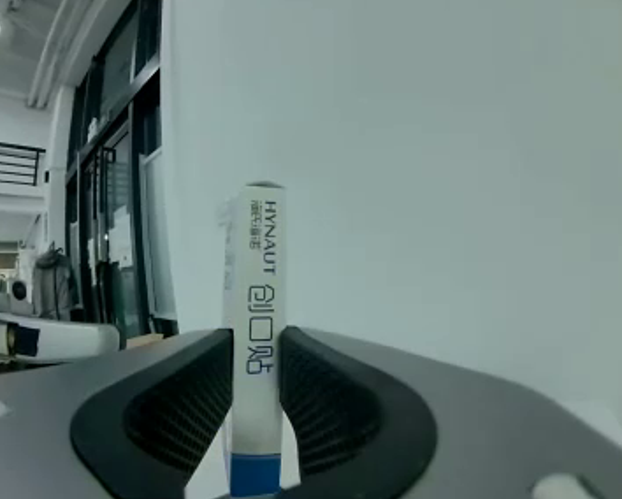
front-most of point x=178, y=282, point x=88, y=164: point x=178, y=282
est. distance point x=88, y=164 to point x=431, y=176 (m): 3.45
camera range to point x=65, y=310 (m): 2.29
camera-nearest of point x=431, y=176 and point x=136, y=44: point x=431, y=176
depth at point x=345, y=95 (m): 0.62
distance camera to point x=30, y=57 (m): 2.16
